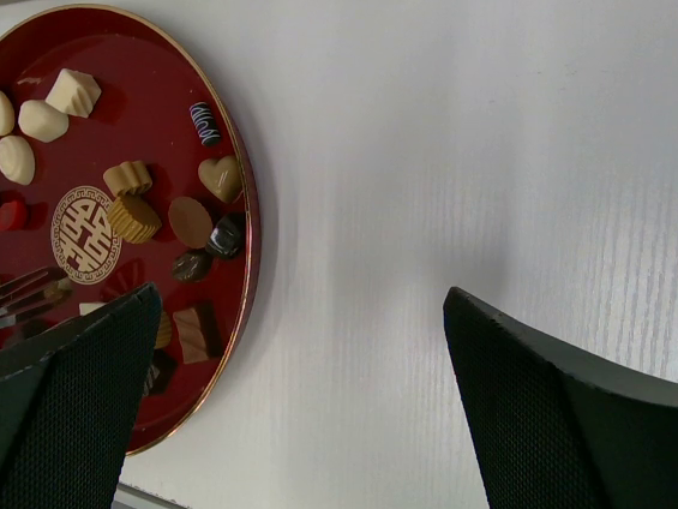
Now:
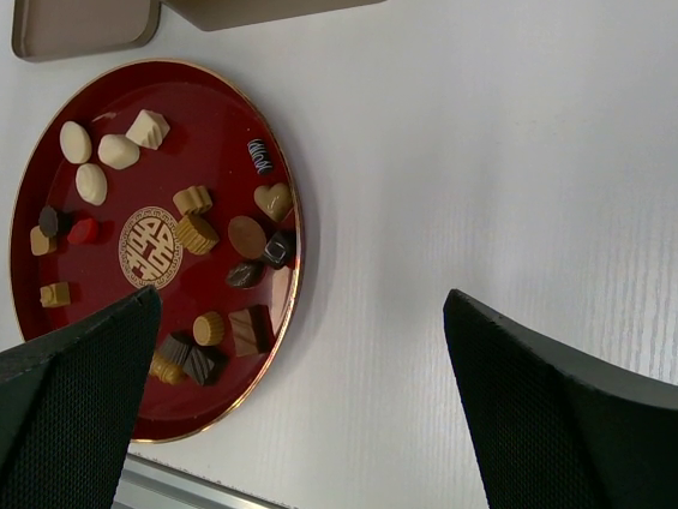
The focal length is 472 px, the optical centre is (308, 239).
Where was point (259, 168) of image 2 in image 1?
[204, 138]
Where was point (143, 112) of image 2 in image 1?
[64, 72]
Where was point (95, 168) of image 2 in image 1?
[19, 141]
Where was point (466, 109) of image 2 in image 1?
[452, 59]
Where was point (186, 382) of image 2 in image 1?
hidden
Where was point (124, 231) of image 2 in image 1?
[56, 215]
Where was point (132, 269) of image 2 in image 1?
[67, 259]
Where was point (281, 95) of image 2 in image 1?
[228, 47]
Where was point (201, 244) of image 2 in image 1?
[137, 231]
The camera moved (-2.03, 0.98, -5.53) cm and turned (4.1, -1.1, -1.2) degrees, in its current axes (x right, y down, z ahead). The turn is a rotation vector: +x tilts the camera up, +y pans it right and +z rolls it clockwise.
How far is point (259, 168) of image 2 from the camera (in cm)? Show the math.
Same point in image 1: (204, 138)
Lens distortion: small
Without the rotation = (204, 138) rotated by (-4.1, 1.1, 1.2) degrees = (216, 171)
Parallax in x = 216 − 259 = -43 px
Pixels from centre = 216 − 308 = -92 px
Depth = (focal length × move right − pixels from centre × move ahead) / parallax = (472 × (-2.03) − (-92) × (-5.53)) / (-43) = (-958.16 − 508.76) / (-43) = -1466.92 / (-43) = 34.1 cm
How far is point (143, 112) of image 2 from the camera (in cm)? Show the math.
Same point in image 1: (64, 72)
Lens distortion: small
Without the rotation = (64, 72) rotated by (-4.1, 1.1, 1.2) degrees = (84, 106)
Parallax in x = 84 − 143 = -59 px
Pixels from centre = 84 − 308 = -224 px
Depth = (focal length × move right − pixels from centre × move ahead) / parallax = (472 × (-2.03) − (-224) × (-5.53)) / (-59) = (-958.16 − 1238.72) / (-59) = -2196.88 / (-59) = 37.2 cm
